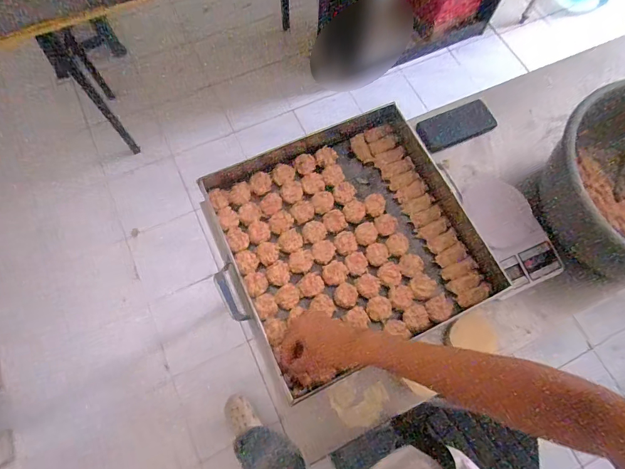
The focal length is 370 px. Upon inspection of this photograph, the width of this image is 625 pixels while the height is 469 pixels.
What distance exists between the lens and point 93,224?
1601 millimetres

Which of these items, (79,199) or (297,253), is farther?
(79,199)

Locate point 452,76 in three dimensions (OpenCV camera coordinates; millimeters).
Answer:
(677, -764, 1776)

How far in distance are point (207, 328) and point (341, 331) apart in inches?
36.37

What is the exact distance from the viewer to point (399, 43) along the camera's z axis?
1629mm

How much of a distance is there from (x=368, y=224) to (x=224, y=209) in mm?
267

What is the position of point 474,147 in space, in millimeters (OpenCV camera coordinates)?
(340, -182, 768)

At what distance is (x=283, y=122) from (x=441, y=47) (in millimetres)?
826

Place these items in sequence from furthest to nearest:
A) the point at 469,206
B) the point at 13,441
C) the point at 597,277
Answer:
the point at 13,441, the point at 469,206, the point at 597,277

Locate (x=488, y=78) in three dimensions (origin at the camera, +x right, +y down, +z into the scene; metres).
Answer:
(0.856, -0.763, 1.788)

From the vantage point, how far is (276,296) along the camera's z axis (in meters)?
0.625

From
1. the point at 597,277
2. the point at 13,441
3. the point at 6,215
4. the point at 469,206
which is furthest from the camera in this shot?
the point at 6,215

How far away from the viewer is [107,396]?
4.583ft

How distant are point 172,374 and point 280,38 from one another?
1.499 m

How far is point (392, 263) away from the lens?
2.161ft

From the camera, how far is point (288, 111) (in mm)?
1785

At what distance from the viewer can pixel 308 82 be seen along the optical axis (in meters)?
1.752

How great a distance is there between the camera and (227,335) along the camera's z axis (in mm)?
1385

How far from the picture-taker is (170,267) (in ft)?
4.950

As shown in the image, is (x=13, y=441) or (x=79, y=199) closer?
(x=13, y=441)

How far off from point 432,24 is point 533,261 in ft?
4.473

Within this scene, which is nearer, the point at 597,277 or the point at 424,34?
the point at 597,277

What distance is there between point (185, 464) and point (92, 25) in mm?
1656
